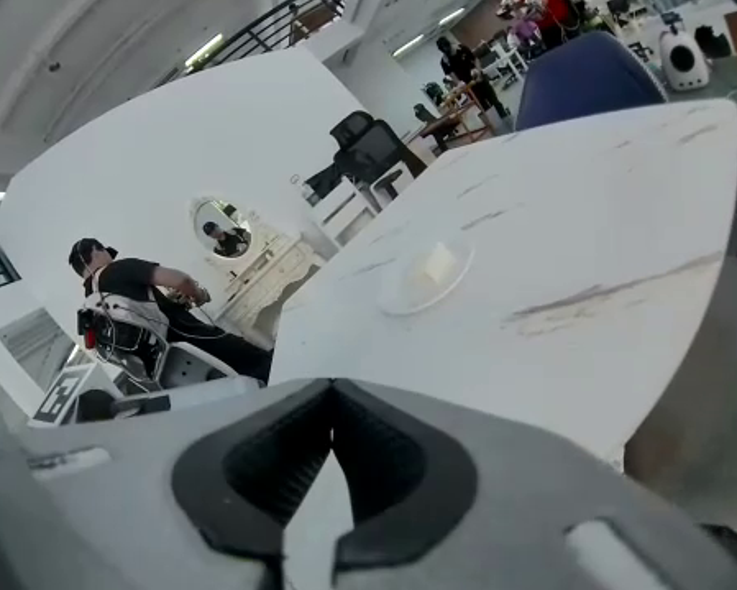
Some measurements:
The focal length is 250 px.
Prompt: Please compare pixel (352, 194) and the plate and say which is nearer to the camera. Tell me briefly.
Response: the plate

